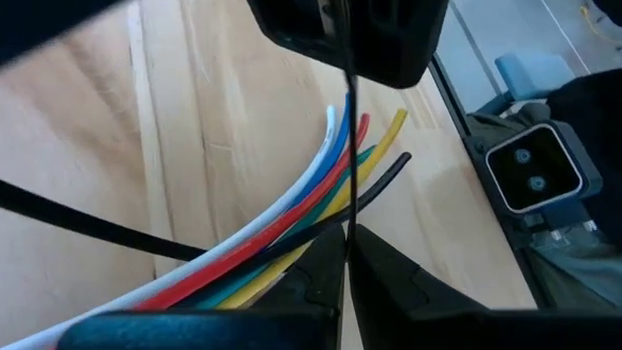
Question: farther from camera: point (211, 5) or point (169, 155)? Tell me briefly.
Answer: Looks like point (211, 5).

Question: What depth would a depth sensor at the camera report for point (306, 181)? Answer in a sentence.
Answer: Point (306, 181) sits about 15.2 cm away.

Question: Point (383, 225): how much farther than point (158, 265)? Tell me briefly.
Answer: Just about 5.5 cm.

